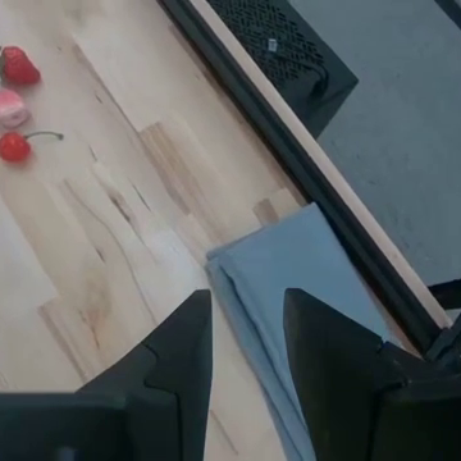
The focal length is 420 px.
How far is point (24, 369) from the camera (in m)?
0.32
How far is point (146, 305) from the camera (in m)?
0.35
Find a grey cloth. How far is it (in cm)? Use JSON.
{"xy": [288, 256], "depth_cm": 34.8}
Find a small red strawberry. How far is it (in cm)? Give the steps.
Position in the image: (16, 69)
Edges: (3, 79), (16, 46)
Apparent span = √((16 - 3)² + (79 - 46)²) = 35 px
Actual span ≈ 3.1 cm
Depth = focal length · actual span / apparent span = 420 · 3.1 / 35 = 37.2 cm
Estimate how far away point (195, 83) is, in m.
0.41
